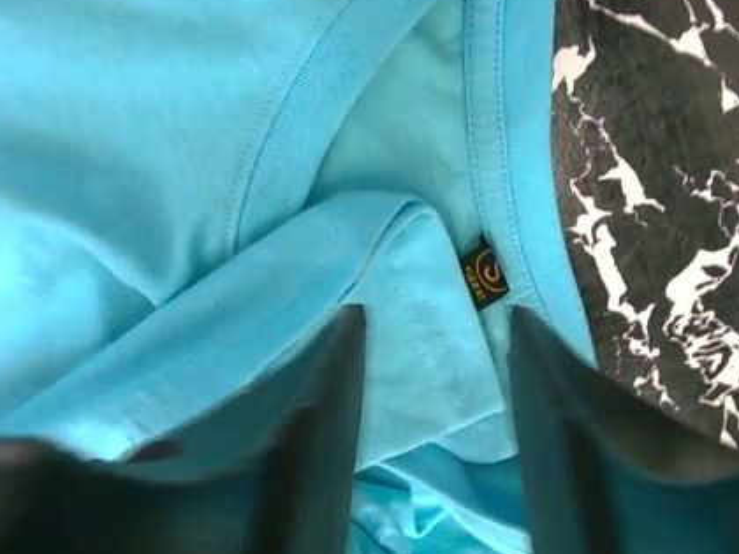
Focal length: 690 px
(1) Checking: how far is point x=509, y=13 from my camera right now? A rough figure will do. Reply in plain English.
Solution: The z-distance from the camera to point x=509, y=13 is 7 in.
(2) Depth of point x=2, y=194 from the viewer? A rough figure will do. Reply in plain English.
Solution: The camera sees point x=2, y=194 at a depth of 7 in.
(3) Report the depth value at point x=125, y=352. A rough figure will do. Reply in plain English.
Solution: Point x=125, y=352 lies at roughly 7 in from the camera.
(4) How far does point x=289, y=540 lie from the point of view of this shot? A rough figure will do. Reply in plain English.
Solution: Point x=289, y=540 sits 4 in from the camera.
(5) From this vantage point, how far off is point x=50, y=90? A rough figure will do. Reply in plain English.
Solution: The depth of point x=50, y=90 is 7 in.
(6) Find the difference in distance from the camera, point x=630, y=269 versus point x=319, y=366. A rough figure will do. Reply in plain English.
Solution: How much farther point x=630, y=269 is than point x=319, y=366 from the camera: 4 in.
